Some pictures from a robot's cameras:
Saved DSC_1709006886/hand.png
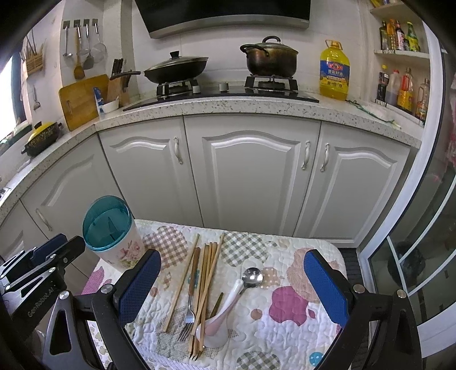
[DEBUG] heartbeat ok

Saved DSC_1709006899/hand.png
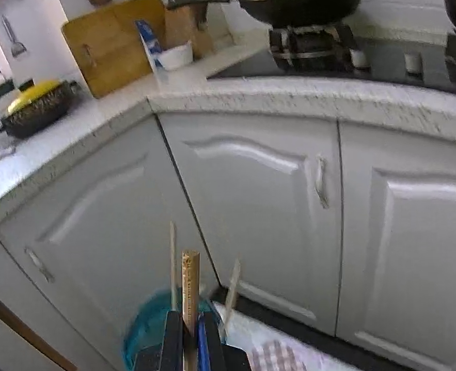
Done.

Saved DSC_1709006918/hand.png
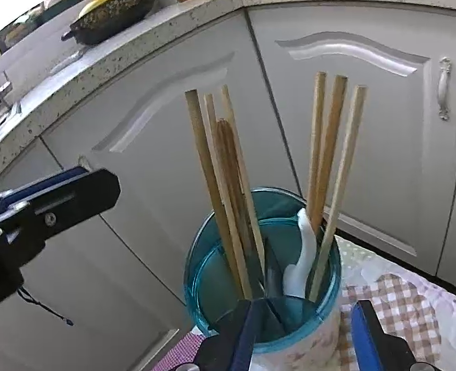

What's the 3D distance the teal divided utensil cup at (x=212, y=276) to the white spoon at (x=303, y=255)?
About 0.083m apart.

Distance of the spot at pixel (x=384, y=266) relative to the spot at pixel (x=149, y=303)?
0.580m or so.

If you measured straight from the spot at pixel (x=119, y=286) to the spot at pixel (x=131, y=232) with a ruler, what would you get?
roughly 0.125m

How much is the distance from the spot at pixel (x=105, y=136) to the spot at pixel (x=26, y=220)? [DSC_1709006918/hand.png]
0.475m

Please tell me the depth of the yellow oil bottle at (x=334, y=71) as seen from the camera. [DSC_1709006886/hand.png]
Somewhere near 0.576m.

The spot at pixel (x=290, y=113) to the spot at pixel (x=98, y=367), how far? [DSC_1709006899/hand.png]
Roughly 0.799m in a straight line.

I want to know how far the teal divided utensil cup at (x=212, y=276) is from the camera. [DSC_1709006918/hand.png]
Around 0.261m.

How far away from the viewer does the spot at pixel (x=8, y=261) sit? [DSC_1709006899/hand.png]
0.514m.

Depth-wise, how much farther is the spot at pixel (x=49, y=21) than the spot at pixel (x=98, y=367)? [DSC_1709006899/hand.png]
About 0.128m further away.

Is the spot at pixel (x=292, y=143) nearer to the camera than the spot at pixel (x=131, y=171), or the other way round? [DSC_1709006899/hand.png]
the spot at pixel (x=292, y=143)

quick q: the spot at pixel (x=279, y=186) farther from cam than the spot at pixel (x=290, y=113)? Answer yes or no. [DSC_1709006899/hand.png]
yes

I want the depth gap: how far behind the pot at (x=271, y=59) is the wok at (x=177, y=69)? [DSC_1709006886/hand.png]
The gap is 0.077m.

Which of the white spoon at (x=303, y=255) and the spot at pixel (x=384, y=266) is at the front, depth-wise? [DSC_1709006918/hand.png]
It looks like the white spoon at (x=303, y=255) is nearer.

